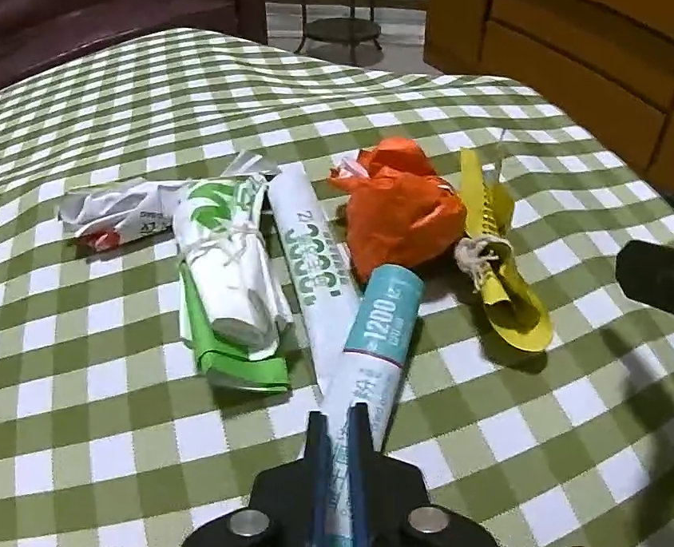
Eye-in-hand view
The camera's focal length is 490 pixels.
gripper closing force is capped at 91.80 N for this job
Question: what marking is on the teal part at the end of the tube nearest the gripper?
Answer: it has the number 1200 printed on it in white.

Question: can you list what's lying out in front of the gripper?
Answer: there are some white printed tubes or wrappers, a white and green bundle tied with string, a crumpled orange bag and a yellow folded piece tied with string.

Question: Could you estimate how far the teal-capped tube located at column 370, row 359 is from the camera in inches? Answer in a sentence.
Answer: I'd estimate 5.4 in.

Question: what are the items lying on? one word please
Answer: tablecloth

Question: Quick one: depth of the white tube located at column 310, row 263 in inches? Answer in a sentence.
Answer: The depth is 6.7 in.

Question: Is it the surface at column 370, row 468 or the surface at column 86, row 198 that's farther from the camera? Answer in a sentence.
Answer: The more distant is the surface at column 86, row 198.

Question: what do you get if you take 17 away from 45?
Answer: 45 minus 17 is 28.

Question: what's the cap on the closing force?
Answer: 91.80 N

